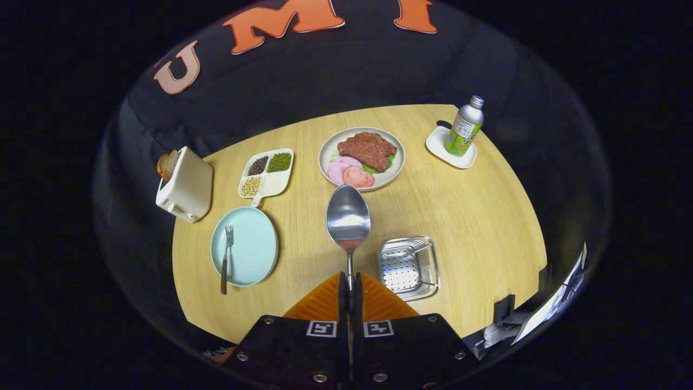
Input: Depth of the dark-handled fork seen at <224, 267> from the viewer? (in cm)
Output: 29.5
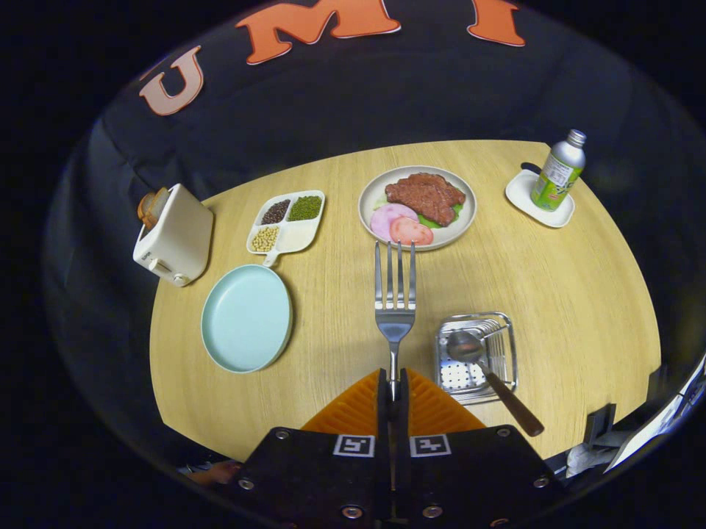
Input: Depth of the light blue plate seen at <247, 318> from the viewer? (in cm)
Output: 38.6
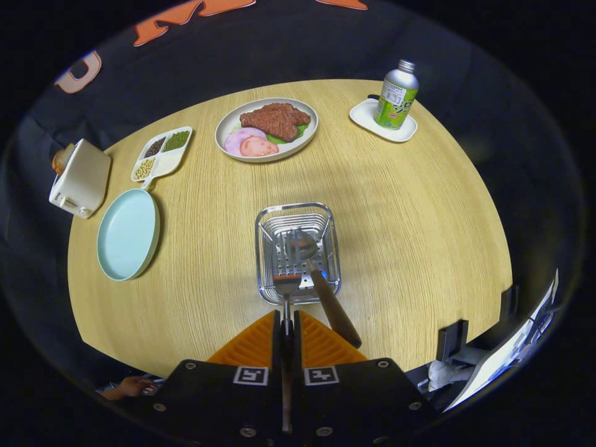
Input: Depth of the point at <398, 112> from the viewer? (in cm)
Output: 30.5
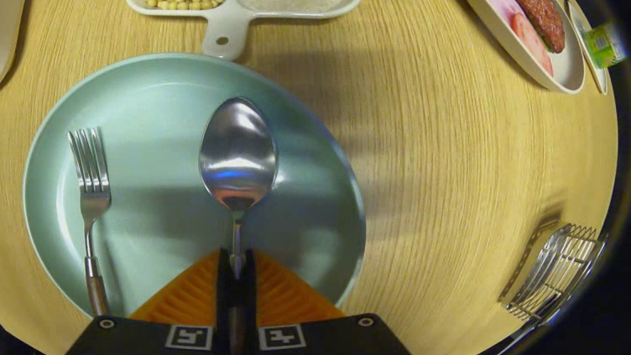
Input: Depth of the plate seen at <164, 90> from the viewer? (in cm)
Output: 12.8
